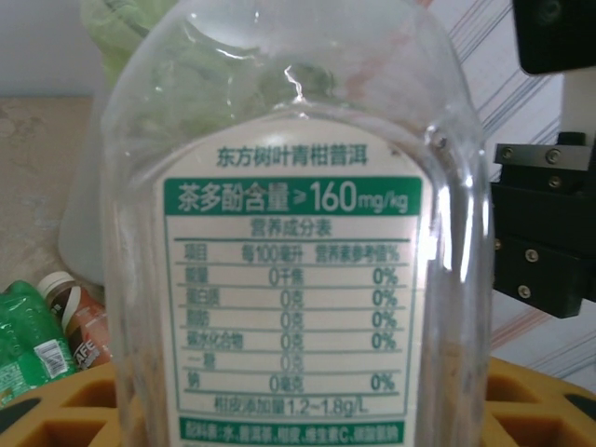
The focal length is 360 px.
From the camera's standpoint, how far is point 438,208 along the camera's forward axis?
0.055m

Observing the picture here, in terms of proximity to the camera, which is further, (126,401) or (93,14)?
(93,14)

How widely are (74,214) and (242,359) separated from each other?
0.378 metres

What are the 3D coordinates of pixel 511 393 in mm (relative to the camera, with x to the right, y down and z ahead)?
(38, 30, 63)

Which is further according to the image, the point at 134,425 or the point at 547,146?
the point at 547,146

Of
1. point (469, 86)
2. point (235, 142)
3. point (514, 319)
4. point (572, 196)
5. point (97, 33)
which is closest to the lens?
point (235, 142)

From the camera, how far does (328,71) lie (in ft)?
0.210

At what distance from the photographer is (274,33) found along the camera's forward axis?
0.068m

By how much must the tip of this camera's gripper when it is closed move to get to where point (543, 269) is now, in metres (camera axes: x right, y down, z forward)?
(0.092, -0.016, 0.040)

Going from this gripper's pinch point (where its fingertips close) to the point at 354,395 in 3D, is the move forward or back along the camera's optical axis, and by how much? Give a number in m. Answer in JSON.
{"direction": "back", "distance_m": 0.041}

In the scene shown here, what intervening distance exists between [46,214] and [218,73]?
1.565 feet

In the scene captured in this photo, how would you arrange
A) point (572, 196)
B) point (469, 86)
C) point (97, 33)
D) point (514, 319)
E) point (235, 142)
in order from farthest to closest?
point (514, 319) > point (469, 86) > point (97, 33) > point (572, 196) > point (235, 142)

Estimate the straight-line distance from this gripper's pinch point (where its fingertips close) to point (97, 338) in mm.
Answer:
310

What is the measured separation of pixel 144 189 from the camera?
59 mm

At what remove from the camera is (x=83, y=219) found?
35.5cm

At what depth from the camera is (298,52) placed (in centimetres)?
6.6

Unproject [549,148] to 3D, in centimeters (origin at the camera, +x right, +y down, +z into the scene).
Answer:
(9.7, -2.7, 13.6)

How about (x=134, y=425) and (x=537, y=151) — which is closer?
(x=134, y=425)

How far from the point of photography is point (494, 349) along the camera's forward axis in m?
0.705

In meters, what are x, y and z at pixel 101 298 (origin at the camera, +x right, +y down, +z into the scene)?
(-0.208, 0.083, 0.388)

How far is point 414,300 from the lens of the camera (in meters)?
0.053

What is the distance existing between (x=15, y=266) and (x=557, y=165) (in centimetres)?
47.1

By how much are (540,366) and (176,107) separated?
2.701ft

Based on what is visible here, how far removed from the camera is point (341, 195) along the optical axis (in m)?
0.053

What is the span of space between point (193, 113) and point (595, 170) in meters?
0.133

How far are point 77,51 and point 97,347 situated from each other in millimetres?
488

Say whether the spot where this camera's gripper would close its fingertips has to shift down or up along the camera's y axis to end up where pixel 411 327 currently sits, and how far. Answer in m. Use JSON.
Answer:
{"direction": "up", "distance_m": 0.019}
